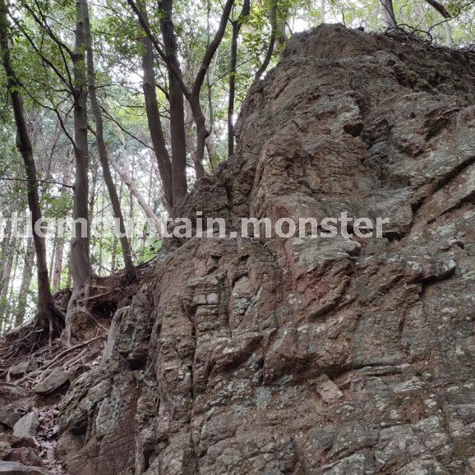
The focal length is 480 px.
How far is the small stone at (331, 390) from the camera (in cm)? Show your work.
Edges: (322, 381), (335, 401)
Actual span ≈ 17.8 cm
Apparent span = sqrt((335 - 322)^2 + (401 - 381)^2) = 24 px
Depth = focal length * actual span / apparent span = 480 * 17.8 / 24 = 356.0 cm
